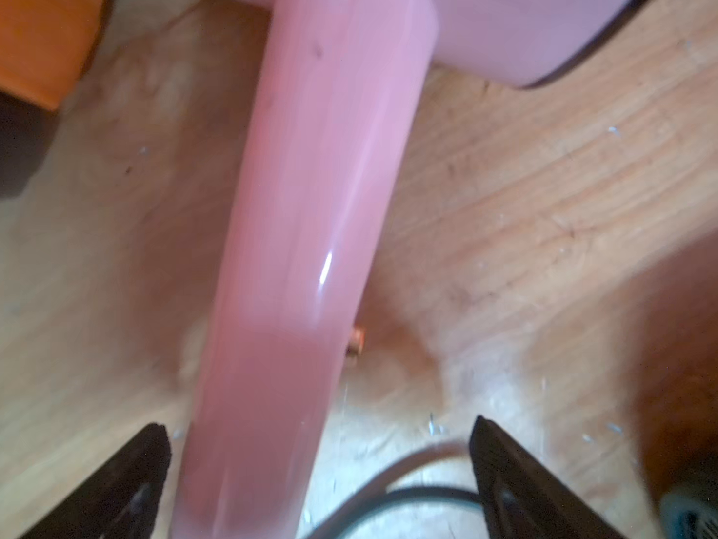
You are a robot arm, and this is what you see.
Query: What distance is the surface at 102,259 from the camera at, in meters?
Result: 0.099 meters.
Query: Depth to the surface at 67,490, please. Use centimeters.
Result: 10.7 centimeters.
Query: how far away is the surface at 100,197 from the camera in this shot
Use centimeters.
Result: 9.7 centimeters.
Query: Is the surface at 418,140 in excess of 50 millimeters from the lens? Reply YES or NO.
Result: YES.
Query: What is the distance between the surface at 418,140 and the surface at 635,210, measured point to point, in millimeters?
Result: 75 millimeters.
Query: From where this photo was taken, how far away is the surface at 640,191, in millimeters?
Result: 118 millimeters.
